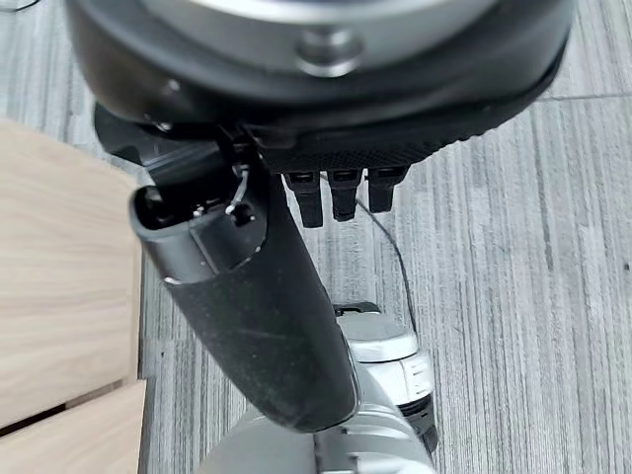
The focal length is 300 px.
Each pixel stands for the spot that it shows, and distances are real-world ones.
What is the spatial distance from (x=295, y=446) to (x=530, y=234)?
60.9 centimetres

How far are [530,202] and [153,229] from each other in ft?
2.243

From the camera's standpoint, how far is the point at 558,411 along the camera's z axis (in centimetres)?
52.7

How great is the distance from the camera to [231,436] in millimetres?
156

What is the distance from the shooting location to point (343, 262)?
0.609 meters

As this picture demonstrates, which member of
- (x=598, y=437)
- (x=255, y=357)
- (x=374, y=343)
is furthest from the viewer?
(x=598, y=437)

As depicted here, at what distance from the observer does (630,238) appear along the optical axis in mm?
542

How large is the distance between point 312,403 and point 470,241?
0.576 metres

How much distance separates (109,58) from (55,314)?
18.86 inches

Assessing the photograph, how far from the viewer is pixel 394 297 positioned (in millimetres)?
587

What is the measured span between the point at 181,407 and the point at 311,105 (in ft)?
2.314

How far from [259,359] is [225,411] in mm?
610

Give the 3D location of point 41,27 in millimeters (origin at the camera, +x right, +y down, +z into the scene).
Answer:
(-650, -523, 689)

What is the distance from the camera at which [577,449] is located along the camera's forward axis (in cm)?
51.6

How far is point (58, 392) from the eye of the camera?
385mm

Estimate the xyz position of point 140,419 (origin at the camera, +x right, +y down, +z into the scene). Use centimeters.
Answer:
(-33.2, 32.8, 56.6)

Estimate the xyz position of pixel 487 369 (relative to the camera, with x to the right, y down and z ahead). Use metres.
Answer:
(0.317, 0.227, 0.551)

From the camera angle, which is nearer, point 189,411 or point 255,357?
point 255,357

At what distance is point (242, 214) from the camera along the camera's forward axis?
6.4 cm

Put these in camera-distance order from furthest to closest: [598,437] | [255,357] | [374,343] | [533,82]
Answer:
[598,437], [374,343], [255,357], [533,82]

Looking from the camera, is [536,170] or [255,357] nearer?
[255,357]

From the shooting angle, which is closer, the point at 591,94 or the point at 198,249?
the point at 198,249

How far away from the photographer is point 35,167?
1.245 feet
